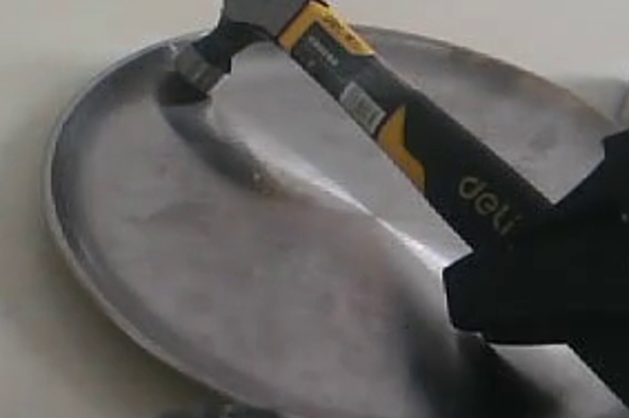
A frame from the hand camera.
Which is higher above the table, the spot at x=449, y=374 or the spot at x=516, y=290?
the spot at x=516, y=290
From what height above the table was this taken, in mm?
261 mm
